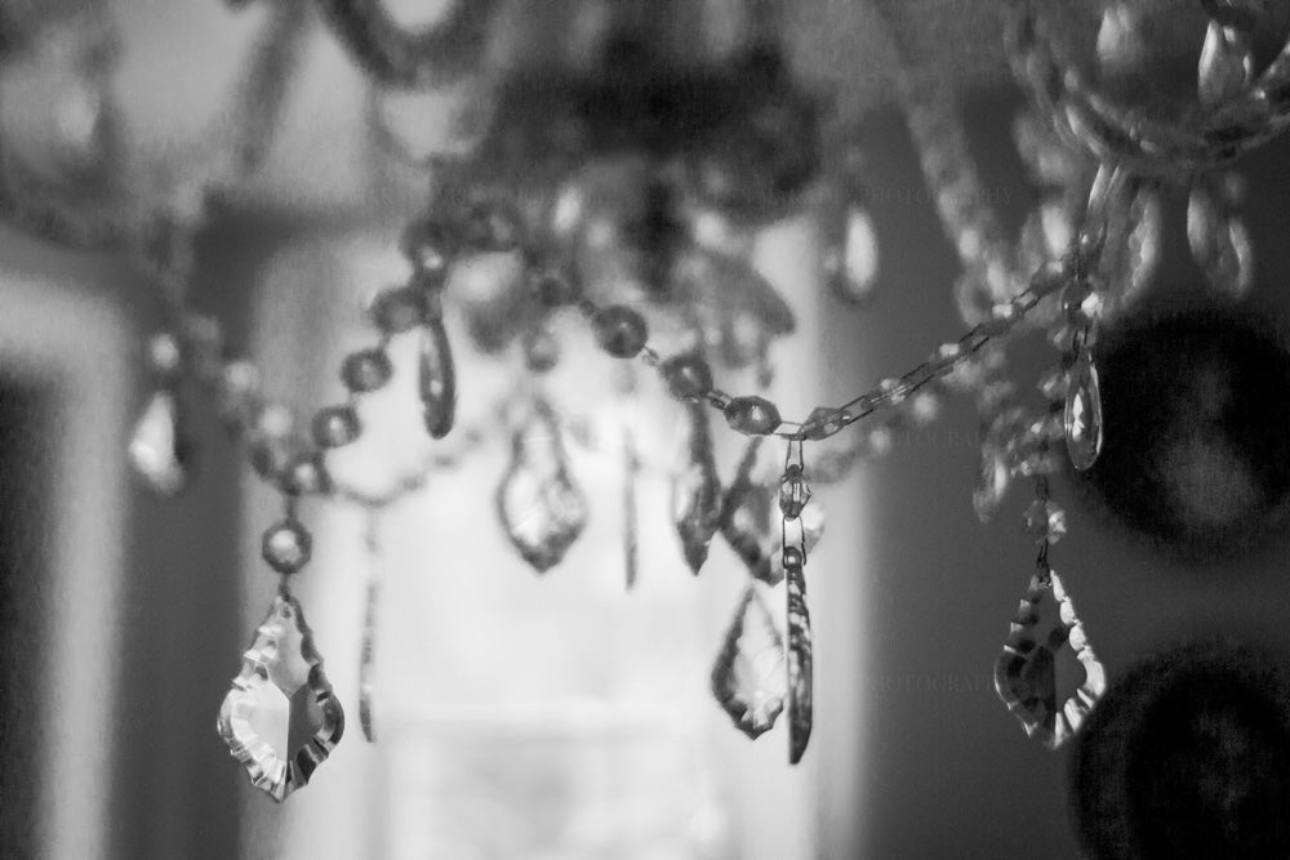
(1) Find the depth of the hanging crystal pendant near (797, 655). Measure in cm. Digits only.
Solution: 43.6
(2) Taking 20 centimeters as the threshold, is the crystal bead strand near (283, 682) beyond it from the camera?
Solution: yep
(3) Looking at this photo, what's the depth of the surface at (854, 527), in cm? Digits only.
Solution: 49.7
(4) how far away is the crystal bead strand near (283, 682) from the hanging crystal pendant near (797, 655)
Measure in cm. Digits only.
Solution: 13.0
(5) Tell me the distance from the viewpoint to the surface at (719, 430). Measure in cm. Digits only.
Solution: 48.3
